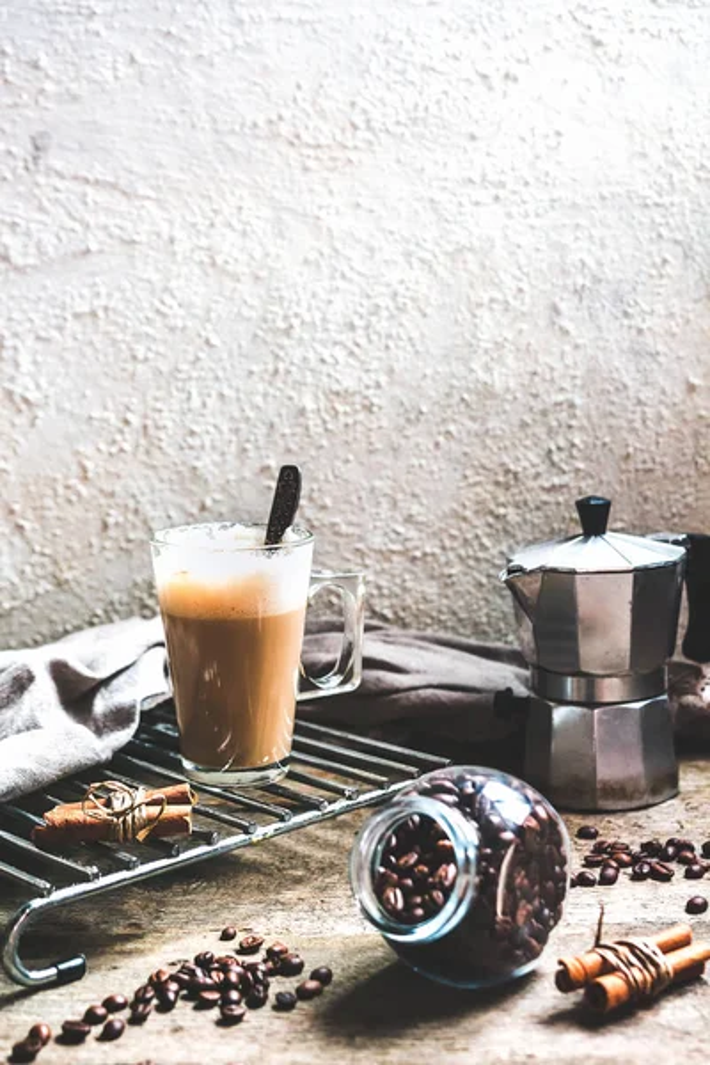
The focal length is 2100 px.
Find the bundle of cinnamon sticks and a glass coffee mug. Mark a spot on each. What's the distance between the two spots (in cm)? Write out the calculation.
Bundle of cinnamon sticks: at (118, 815), depth ≈ 96.6 cm
Glass coffee mug: at (245, 645), depth ≈ 103.6 cm
Difference across the image ≈ 9.3 cm
Depth difference = 103.6 − 96.6 = 7.0 cm
Total distance = √(difference across the image² + depth difference²) = √(9.3² + 7.0²) = 11.6 cm
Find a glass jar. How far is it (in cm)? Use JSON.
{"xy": [464, 875], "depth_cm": 87.0}
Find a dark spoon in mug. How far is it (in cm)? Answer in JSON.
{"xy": [283, 504], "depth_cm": 105.2}
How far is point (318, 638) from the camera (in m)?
1.239
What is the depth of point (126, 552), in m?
1.257
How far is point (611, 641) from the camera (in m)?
1.089
